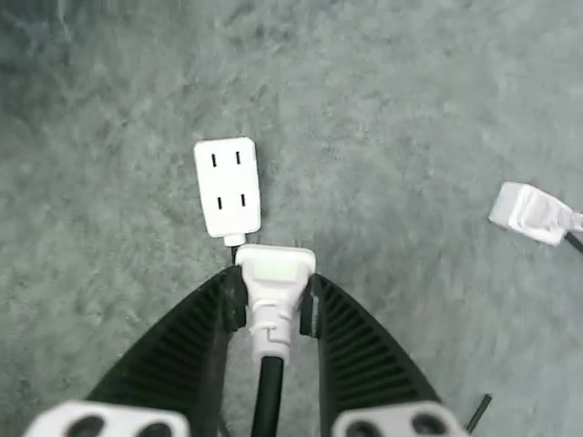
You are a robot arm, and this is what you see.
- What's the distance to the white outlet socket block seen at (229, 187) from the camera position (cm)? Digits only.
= 20.8
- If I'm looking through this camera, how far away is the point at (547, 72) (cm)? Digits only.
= 27.8
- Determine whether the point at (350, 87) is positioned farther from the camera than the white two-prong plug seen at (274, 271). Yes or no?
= yes
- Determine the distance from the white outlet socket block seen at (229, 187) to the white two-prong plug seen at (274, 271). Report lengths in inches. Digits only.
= 3.5
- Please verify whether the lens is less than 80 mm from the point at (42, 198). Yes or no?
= no
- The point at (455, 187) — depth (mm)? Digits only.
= 271
